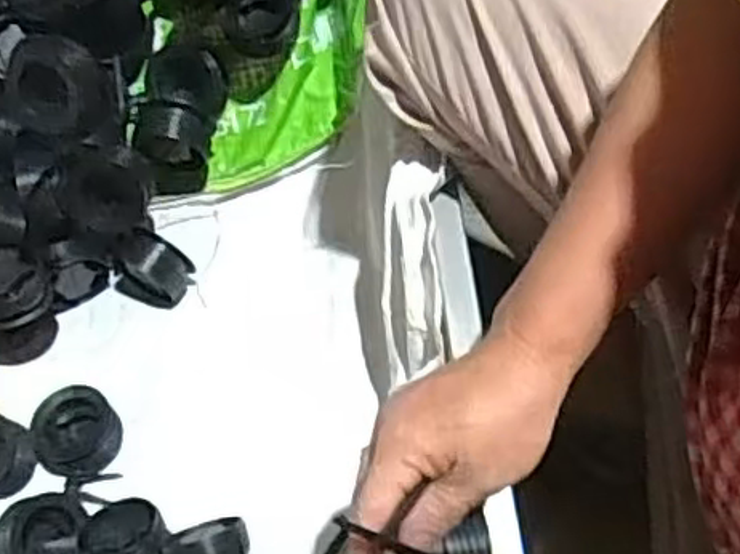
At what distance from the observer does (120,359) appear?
73.0 centimetres

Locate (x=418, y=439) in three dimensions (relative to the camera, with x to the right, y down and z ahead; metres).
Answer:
(0.021, 0.070, 0.404)

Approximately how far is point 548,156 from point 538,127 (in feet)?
0.06

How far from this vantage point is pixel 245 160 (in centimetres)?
76.6

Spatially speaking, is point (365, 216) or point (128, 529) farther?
point (365, 216)

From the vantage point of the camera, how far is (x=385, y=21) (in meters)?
0.54

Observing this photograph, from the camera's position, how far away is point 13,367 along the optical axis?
72.6 cm

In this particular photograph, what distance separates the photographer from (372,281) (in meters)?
0.69

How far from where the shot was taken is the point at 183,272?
0.73 metres

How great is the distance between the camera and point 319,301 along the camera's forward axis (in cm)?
72.2

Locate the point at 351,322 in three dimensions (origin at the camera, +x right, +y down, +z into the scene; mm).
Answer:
(-13, 34, 701)

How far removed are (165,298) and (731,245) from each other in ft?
1.46

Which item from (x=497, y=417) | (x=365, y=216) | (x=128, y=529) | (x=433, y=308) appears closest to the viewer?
(x=497, y=417)

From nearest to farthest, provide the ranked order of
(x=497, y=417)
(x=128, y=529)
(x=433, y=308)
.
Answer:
(x=497, y=417) < (x=433, y=308) < (x=128, y=529)

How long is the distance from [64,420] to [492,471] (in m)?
0.40

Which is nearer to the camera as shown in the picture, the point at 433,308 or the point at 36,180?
the point at 433,308

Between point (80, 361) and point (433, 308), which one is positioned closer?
point (433, 308)

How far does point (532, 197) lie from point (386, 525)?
0.23 m

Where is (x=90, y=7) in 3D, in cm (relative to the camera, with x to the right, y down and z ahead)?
(-20.8, -20.0, 72.6)

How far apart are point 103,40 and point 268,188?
0.541 ft

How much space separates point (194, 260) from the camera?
764 millimetres

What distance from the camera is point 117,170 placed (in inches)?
28.34

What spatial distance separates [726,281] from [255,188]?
41.4 centimetres
